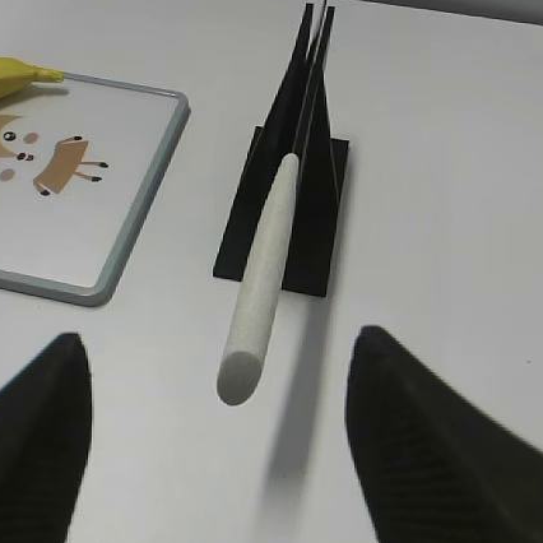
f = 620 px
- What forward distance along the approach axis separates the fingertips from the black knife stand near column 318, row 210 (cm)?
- 31.7 centimeters
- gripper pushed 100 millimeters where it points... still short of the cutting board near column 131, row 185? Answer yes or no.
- Yes
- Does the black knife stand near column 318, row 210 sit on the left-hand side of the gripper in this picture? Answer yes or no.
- No
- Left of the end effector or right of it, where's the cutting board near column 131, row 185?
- Left
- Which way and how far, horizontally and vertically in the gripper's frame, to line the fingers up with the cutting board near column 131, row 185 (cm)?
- Left: 6.1 centimeters; down: 7.4 centimeters
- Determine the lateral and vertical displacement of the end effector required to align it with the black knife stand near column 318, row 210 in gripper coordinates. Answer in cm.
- Right: 7.4 centimeters; down: 8.6 centimeters
